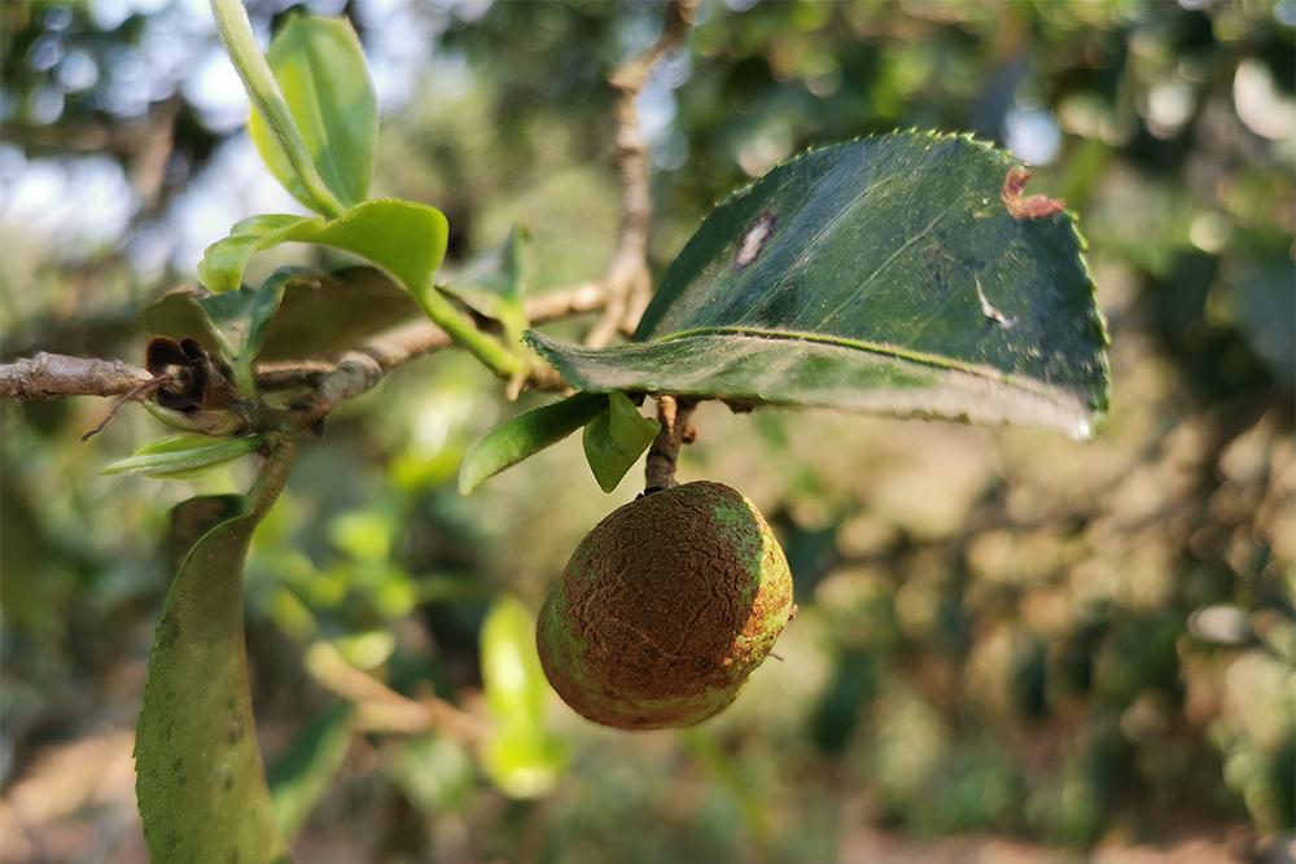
(1) Jaw opening for the brown seed pod? [inches]
Solution: 1.1
(2) What is the length of the fruit stalk at its widest or tallest, whichever is longer? [inches]
Solution: 0.4
(3) How long does the large dark green leaf seen at 875,295 measure from end to end? [inches]
Solution: 2.2
(4) distance from the fruit stalk seen at 668,442 to the large dark green leaf seen at 875,295? [inches]
Solution: 1.4
(5) Distance of the brown seed pod from the lens? [inches]
Solution: 7.8
